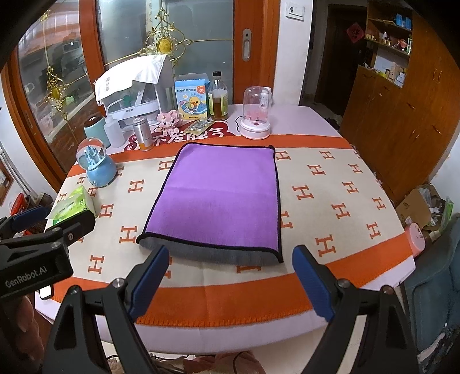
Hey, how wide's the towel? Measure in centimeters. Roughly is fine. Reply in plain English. Roughly 29 centimeters.
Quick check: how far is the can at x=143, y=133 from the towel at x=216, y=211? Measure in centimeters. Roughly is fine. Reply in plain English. I get 35 centimeters.
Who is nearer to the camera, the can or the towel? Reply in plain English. The towel is in front.
